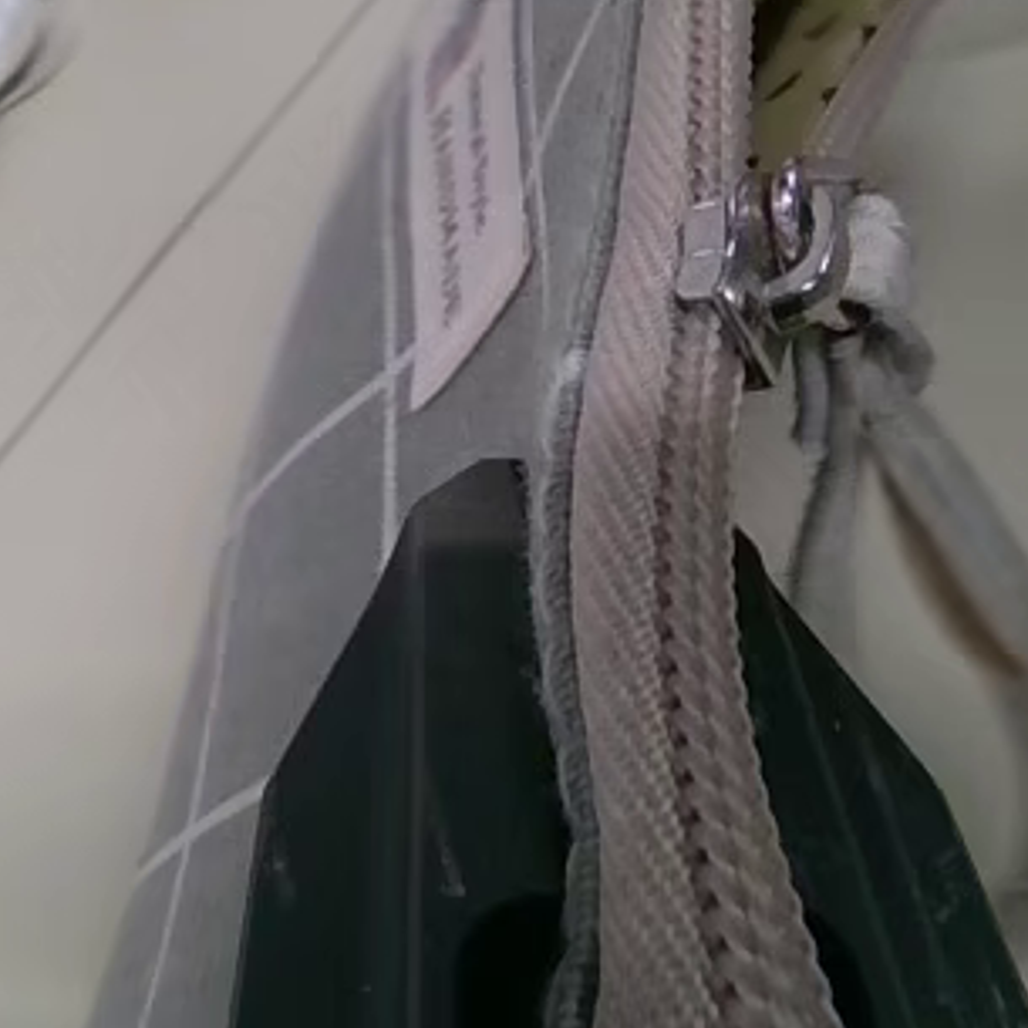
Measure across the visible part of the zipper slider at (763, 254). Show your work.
Actual span: about 1.3 cm
Endpoints: (757, 386), (767, 177)
Span in the image = sqrt((767 - 757)^2 + (386 - 177)^2) = 209 px
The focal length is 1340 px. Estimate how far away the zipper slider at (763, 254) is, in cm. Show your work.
Depth = focal length * actual span / span in the image = 1340 * 1.3 / 209 = 8.3 cm
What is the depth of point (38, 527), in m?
0.22
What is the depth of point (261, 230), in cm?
25.3
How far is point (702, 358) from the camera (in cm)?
7.4
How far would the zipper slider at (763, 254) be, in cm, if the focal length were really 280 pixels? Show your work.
Depth = focal length * actual span / span in the image = 280 * 1.3 / 209 = 1.7 cm
